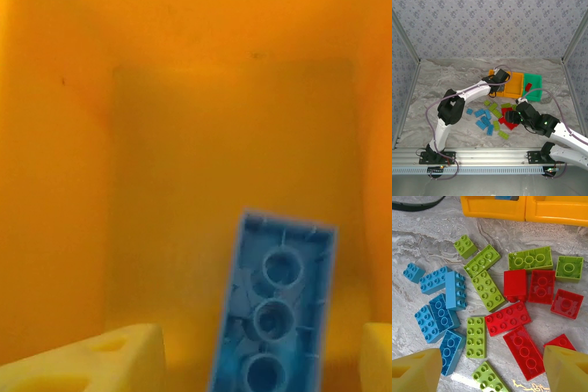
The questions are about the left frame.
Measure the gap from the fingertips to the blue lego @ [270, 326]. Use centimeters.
4.8 centimeters, roughly.
